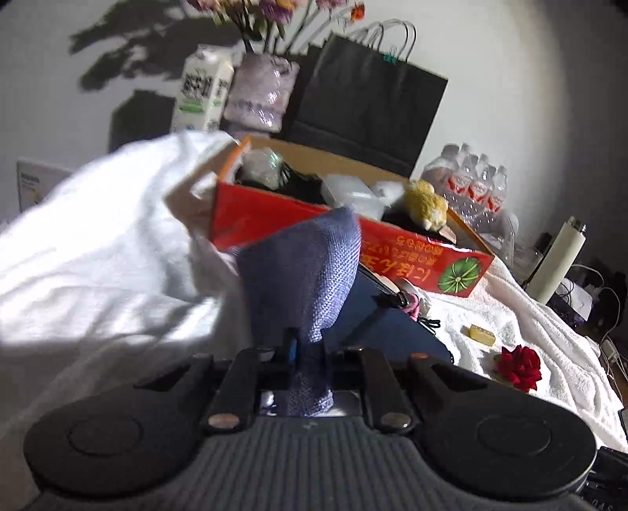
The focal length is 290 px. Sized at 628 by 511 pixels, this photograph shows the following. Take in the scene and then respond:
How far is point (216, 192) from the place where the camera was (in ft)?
0.81

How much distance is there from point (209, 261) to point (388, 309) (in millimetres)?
161

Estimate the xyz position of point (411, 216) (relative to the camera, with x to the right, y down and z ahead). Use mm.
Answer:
(149, -69, 419)

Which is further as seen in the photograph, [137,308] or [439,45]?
[439,45]

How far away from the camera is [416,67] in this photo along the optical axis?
456 millimetres

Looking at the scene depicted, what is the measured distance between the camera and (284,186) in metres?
0.38

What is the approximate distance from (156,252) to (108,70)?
2.314 ft

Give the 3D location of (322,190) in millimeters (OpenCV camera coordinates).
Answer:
(16, -104, 412)

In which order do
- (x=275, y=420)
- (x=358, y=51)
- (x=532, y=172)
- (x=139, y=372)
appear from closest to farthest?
(x=275, y=420) < (x=139, y=372) < (x=358, y=51) < (x=532, y=172)

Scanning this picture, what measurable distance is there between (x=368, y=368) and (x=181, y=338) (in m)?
0.12

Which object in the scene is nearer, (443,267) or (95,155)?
(443,267)

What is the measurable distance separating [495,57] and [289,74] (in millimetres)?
526

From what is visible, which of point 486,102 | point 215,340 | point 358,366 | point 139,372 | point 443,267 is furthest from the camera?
point 486,102

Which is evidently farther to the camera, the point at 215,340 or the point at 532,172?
the point at 532,172

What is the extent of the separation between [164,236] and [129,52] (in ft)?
2.17

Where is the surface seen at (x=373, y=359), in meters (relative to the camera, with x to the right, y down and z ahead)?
(0.021, 0.032, 0.091)

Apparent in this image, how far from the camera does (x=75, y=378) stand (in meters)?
0.11

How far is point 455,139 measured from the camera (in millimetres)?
609

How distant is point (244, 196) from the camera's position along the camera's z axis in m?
0.25

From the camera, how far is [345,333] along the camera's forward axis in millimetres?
182

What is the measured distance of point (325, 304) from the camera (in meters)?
0.14

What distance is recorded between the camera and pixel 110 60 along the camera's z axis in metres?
0.50

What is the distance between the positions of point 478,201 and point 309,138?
0.44m
